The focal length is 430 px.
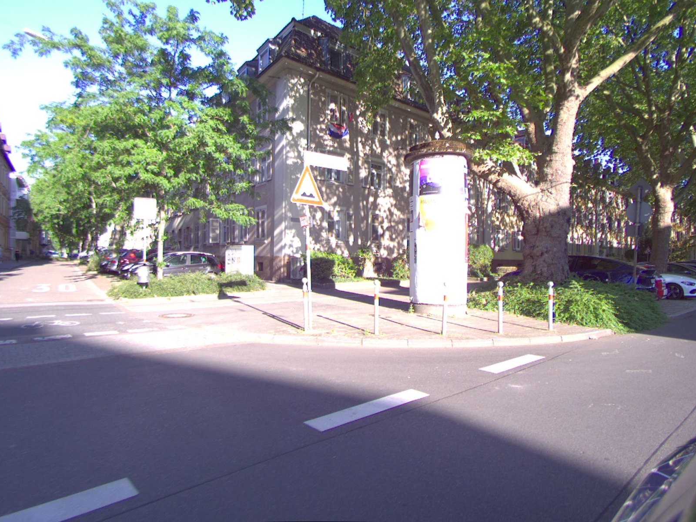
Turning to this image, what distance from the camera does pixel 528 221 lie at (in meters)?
13.2

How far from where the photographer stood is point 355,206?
77.5ft

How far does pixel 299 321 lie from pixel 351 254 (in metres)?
12.8

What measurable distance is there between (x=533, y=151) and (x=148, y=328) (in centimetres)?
1094

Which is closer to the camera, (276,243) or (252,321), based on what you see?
(252,321)

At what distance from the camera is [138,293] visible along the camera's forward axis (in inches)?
510

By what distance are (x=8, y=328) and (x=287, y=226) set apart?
13.9 metres

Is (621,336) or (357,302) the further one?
(357,302)

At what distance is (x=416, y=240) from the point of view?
10.9m

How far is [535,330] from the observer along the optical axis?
8506mm

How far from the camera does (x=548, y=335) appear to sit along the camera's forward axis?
8203 millimetres

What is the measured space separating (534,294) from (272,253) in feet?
42.9

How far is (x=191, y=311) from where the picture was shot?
1000cm

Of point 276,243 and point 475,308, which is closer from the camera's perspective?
point 475,308

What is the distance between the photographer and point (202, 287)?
48.3 ft

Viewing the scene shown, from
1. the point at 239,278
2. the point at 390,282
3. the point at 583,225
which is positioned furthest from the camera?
the point at 583,225

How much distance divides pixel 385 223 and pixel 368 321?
654 inches

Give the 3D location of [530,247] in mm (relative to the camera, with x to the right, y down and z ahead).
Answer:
(5304, -376, 13044)

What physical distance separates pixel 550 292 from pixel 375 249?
47.4 ft

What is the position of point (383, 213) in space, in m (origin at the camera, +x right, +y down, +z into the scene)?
(2.01, -2.63, 25.16)

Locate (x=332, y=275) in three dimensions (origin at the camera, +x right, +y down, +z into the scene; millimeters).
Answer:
(-657, 607, 18510)

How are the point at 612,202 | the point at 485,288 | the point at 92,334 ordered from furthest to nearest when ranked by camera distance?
the point at 612,202 > the point at 485,288 > the point at 92,334

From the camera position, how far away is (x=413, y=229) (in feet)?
36.3
